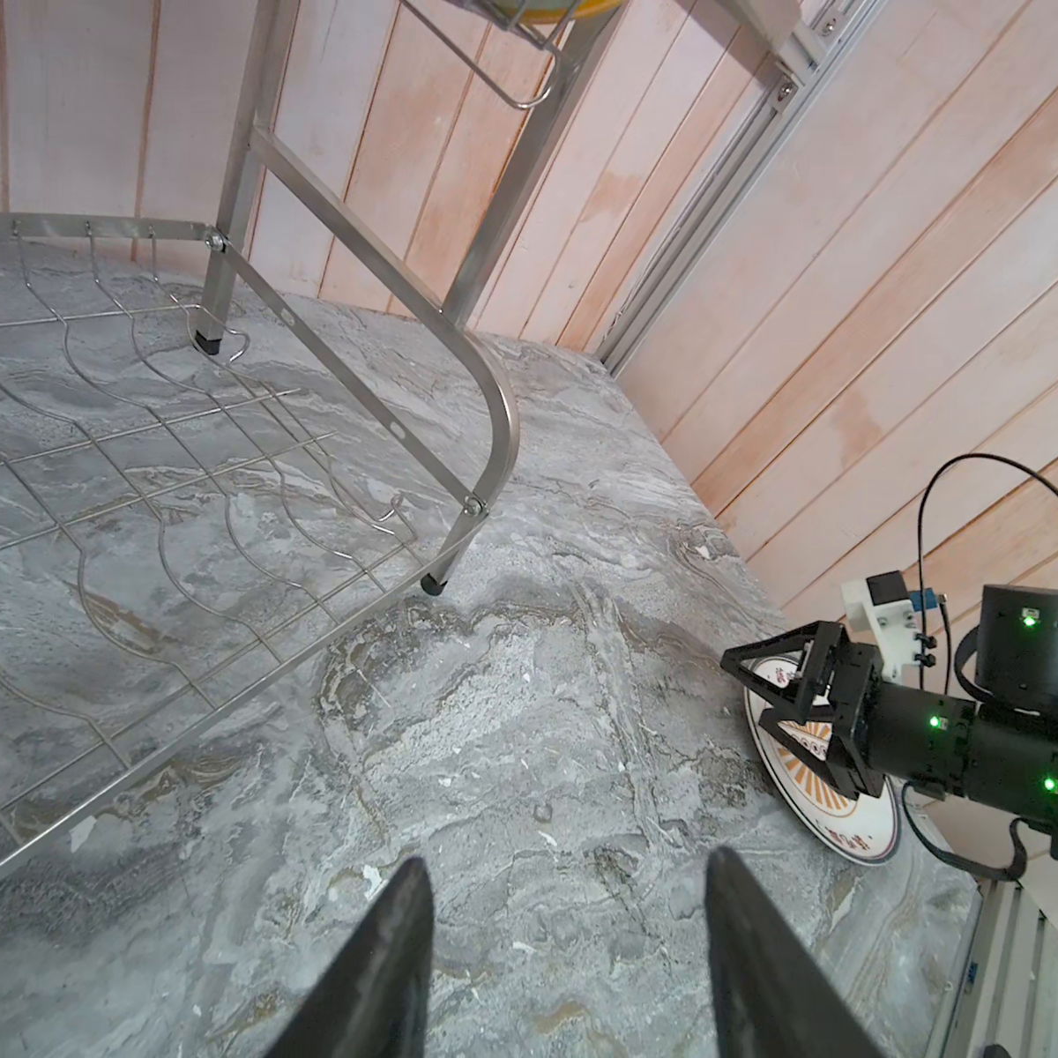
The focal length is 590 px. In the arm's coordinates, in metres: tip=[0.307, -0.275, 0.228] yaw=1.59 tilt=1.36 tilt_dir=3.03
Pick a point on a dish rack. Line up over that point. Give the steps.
Dish rack: at (30, 460)
Where the gripper would land: below the image
Gap right in the image ~ -0.201 m
Gap up in the image ~ 0.213 m
Image right, in the arm's axes = (cos(yaw), sin(yaw)) = (cos(1.59), sin(1.59)) = (-0.019, 1.000)
Image up, in the arm's axes = (-sin(yaw), cos(yaw)) = (-1.000, -0.019)
Move = gap right * image right + gap up * image up = -0.201 * (-0.019, 1.000) + 0.213 * (-1.000, -0.019) = (-0.209, -0.205) m
Goal = tip + move = (0.307, -0.275) + (-0.209, -0.205) = (0.098, -0.480) m
Distance to move = sqrt((-0.209)**2 + (-0.205)**2) = 0.293 m
Lined up already (within 0.02 m)? 0.293 >= 0.02, so no
